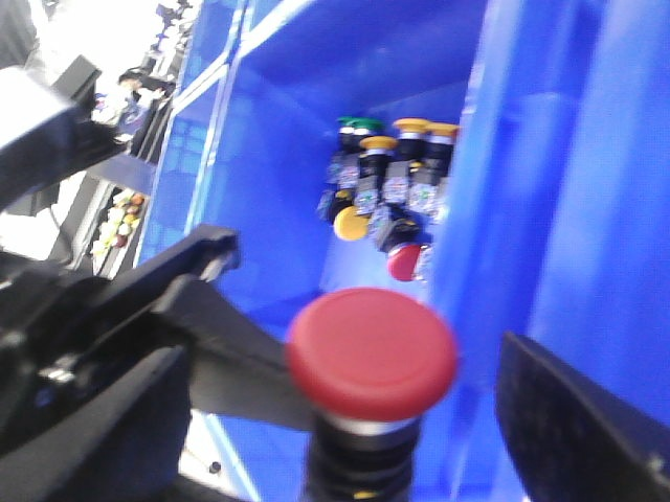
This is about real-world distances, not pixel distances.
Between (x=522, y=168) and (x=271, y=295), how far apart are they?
1.424 feet

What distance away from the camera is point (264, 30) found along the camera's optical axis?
0.439 metres

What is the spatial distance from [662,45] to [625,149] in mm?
28

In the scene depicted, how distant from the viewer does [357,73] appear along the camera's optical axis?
46.0 cm

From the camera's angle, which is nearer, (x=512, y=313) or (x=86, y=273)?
(x=86, y=273)

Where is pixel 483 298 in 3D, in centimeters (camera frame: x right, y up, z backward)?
(5.4, -2.1, -18.5)

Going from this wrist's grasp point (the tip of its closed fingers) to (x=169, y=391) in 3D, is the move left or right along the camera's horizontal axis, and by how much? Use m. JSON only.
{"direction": "left", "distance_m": 0.033}

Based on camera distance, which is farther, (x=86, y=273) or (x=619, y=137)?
(x=86, y=273)

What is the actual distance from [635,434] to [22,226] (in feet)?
0.755

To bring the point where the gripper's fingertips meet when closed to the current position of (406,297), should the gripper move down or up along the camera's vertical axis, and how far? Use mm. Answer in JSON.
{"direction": "up", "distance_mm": 19}

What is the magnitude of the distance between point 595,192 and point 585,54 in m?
0.078

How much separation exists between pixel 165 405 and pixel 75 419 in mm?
15

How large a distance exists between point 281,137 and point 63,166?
1.421 ft

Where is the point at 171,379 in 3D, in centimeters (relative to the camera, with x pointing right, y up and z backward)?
(-3.0, -2.6, -9.7)

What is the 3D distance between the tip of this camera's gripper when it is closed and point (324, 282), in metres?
0.477

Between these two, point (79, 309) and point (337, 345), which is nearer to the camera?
point (337, 345)

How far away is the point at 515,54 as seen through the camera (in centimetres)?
18.2

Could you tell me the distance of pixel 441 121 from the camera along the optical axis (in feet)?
1.495

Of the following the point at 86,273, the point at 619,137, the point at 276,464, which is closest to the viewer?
the point at 619,137

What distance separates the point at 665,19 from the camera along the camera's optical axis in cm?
13.4

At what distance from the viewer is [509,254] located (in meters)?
0.187

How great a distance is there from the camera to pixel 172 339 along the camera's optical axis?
0.173 meters

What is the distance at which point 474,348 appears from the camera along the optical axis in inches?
7.30

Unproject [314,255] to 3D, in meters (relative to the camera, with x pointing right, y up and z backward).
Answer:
(-0.020, -0.019, -0.599)

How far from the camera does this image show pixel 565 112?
18.7 cm

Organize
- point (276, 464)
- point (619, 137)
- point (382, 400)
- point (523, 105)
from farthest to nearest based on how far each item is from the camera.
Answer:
1. point (276, 464)
2. point (523, 105)
3. point (619, 137)
4. point (382, 400)

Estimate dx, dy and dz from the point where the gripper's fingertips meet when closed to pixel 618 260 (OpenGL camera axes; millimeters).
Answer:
(72, 26, -20)
